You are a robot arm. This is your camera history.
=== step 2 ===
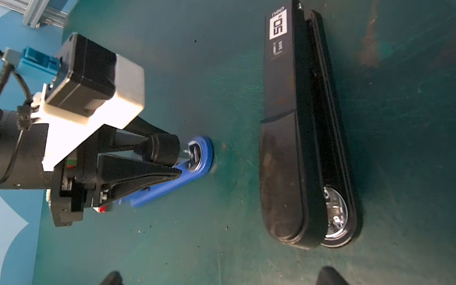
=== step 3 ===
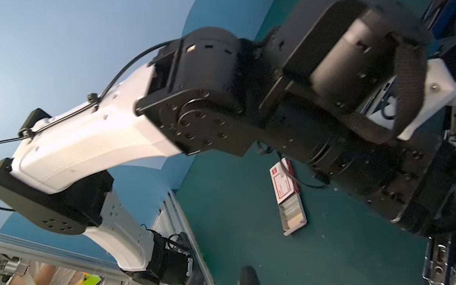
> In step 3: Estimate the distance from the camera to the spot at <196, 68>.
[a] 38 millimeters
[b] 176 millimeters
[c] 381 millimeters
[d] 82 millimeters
[b]
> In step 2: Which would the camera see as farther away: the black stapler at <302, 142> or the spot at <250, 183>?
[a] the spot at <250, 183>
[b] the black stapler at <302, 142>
[a]
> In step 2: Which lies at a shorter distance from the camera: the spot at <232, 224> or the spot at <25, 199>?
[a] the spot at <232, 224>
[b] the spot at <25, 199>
[a]
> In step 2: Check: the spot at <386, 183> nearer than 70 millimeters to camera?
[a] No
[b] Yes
[a]
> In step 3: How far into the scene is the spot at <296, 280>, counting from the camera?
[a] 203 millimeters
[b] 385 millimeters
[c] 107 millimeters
[b]
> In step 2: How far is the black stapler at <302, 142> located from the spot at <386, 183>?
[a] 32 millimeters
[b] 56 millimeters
[b]
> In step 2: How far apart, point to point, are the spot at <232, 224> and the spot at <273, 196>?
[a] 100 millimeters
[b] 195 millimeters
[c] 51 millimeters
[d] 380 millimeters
[a]
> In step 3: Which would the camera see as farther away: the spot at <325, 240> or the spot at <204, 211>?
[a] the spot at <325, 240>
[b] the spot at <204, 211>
[b]
